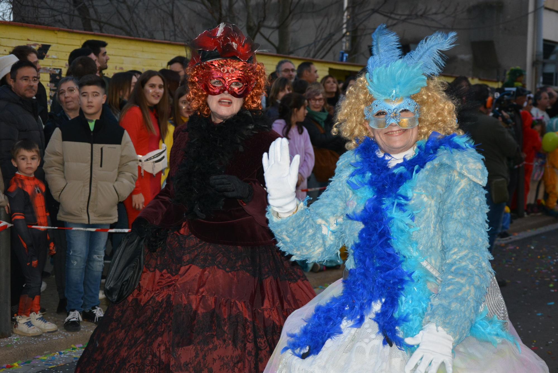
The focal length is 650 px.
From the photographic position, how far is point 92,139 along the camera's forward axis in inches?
207

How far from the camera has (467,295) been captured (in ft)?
7.64

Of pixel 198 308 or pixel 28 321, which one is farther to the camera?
pixel 28 321

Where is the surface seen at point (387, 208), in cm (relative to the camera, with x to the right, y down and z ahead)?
(44, 9, 261)

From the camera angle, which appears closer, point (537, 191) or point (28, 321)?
point (28, 321)

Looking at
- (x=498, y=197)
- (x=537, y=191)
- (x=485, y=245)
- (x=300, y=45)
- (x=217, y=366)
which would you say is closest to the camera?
(x=485, y=245)

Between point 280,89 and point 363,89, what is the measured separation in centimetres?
473

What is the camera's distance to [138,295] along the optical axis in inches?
138

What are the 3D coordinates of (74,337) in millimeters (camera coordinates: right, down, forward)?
(-1560, 1153, 4918)

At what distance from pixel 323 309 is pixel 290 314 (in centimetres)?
36

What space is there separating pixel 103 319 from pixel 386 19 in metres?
17.9

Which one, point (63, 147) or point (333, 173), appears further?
point (333, 173)

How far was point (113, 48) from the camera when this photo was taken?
9.62m

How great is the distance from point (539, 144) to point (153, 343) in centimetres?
891

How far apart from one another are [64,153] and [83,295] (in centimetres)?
118

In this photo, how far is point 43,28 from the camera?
8570mm

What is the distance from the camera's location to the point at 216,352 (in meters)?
3.22

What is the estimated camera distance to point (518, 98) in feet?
33.8

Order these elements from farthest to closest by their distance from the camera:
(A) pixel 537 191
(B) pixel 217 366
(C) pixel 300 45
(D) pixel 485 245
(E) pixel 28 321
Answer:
1. (C) pixel 300 45
2. (A) pixel 537 191
3. (E) pixel 28 321
4. (B) pixel 217 366
5. (D) pixel 485 245

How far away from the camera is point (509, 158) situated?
769 centimetres

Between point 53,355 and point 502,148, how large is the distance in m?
4.86

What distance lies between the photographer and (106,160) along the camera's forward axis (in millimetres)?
5301

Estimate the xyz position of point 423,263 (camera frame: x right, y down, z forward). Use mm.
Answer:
(562, 299, 2516)
